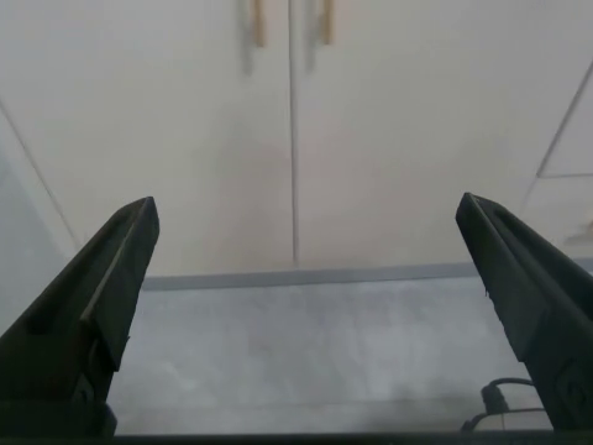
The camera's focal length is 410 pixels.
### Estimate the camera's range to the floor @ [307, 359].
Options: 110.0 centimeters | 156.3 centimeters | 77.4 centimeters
77.4 centimeters

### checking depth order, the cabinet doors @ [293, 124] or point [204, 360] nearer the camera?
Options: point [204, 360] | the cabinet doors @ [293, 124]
the cabinet doors @ [293, 124]

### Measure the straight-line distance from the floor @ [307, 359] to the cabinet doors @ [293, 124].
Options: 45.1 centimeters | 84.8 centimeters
45.1 centimeters

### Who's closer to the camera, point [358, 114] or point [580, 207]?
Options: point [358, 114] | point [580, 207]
point [358, 114]

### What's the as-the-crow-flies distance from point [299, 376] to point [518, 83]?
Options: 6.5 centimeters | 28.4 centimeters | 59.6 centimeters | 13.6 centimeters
59.6 centimeters

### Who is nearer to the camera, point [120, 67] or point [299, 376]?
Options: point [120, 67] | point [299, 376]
point [120, 67]

